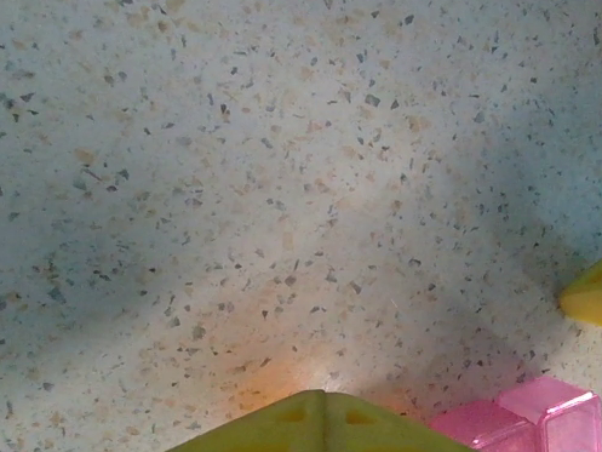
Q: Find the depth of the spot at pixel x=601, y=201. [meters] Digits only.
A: 0.177
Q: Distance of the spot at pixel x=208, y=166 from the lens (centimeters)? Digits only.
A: 12.7
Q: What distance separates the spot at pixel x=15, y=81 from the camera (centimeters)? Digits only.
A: 11.1
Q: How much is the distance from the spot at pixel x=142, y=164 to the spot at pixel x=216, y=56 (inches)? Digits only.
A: 1.4
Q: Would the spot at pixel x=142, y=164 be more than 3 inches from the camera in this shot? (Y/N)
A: Y
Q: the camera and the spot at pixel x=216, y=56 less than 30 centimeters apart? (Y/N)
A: Y
